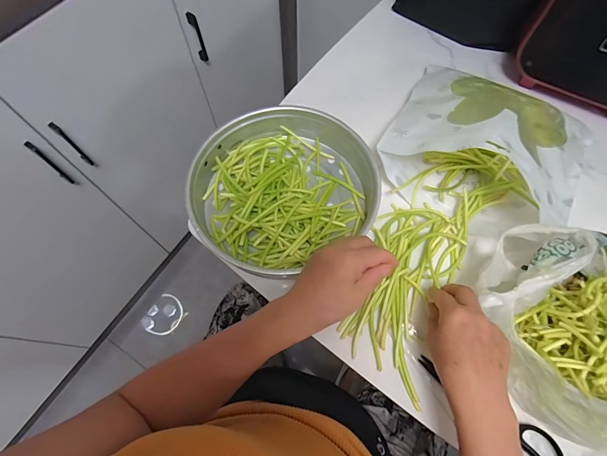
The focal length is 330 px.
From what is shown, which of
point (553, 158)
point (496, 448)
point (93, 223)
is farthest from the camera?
point (93, 223)

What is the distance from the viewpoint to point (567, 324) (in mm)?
367

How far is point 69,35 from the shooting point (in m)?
0.542

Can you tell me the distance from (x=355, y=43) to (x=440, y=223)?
1.374 ft

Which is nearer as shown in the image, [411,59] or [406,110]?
[406,110]

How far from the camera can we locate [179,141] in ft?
3.049

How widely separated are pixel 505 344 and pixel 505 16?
58.6cm

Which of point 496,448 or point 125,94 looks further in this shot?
point 125,94

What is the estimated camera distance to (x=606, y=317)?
0.351m

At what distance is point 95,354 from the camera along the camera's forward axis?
1101mm

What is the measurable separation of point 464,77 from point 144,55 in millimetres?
628

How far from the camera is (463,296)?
368 mm

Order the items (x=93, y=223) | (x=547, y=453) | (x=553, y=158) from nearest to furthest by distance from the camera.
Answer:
1. (x=547, y=453)
2. (x=553, y=158)
3. (x=93, y=223)

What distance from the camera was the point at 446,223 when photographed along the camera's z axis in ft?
1.527

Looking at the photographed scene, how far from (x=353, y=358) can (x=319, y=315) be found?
0.440 ft

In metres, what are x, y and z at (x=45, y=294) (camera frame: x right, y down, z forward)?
(-0.661, 0.169, 0.834)

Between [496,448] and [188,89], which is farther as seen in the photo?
[188,89]

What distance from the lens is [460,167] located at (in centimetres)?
50.8

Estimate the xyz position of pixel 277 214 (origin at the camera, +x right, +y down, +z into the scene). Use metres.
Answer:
(-0.036, -0.019, 0.442)

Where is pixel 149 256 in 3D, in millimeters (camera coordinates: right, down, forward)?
(-520, 96, 1096)

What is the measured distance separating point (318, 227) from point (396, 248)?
11.1 cm

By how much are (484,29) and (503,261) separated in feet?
1.615

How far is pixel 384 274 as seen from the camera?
1.147ft
